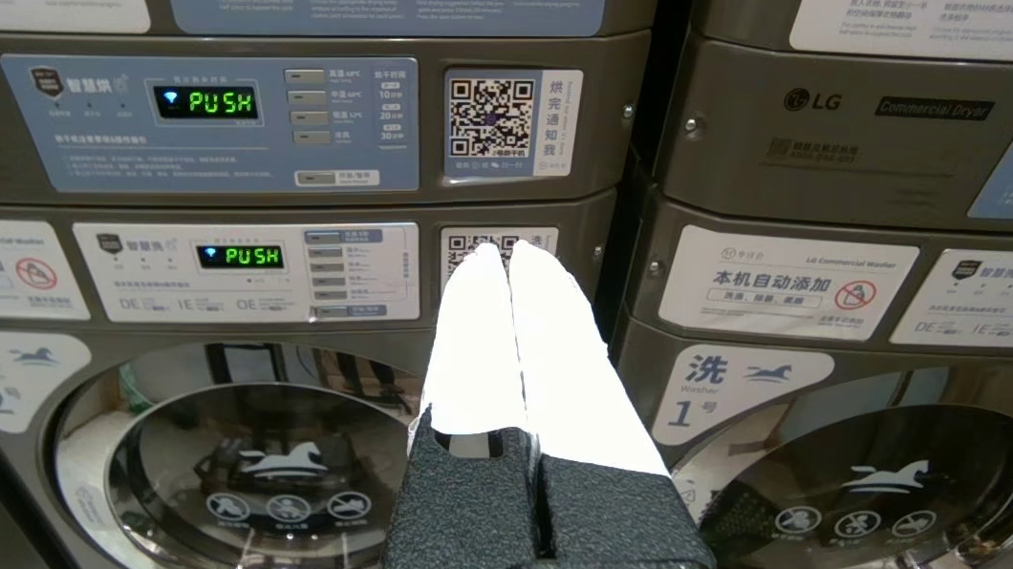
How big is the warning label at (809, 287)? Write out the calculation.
Real size ≈ 19.7 cm
Endpoints: (670, 275), (893, 295)
Size in the image = sqrt((893 - 670)^2 + (295 - 275)^2) = 224 px
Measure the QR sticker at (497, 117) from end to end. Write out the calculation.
Real size ≈ 6.2 cm
Endpoints: (449, 117), (532, 117)
Size in the image = 532 - 449 = 83 px
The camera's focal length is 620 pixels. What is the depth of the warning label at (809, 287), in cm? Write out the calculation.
Distance = focal length * real size / size in the image = 620 * 19.7 / 224 = 54.5 cm
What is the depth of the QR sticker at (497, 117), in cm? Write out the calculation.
Distance = focal length * real size / size in the image = 620 * 6.2 / 83 = 46.3 cm
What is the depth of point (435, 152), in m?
0.474
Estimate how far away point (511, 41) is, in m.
0.427
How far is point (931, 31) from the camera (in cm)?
40.8
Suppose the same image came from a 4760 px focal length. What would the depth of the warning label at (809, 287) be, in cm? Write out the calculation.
Distance = focal length * real size / size in the image = 4760 * 19.7 / 224 = 418.6 cm
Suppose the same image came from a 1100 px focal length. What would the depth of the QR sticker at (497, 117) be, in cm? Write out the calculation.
Distance = focal length * real size / size in the image = 1100 * 6.2 / 83 = 82.2 cm
